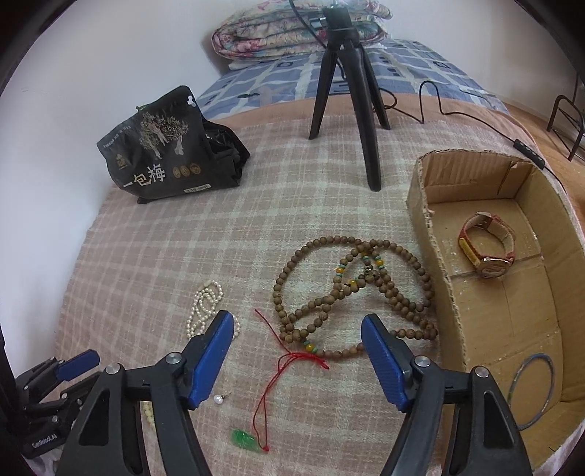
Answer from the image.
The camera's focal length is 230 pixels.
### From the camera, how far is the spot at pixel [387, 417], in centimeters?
12.3

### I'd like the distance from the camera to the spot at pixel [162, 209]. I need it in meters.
0.304

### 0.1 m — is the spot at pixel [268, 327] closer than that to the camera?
no

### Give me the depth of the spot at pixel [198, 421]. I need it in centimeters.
15.1

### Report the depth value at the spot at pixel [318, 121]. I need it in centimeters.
26.8

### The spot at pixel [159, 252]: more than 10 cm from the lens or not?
yes

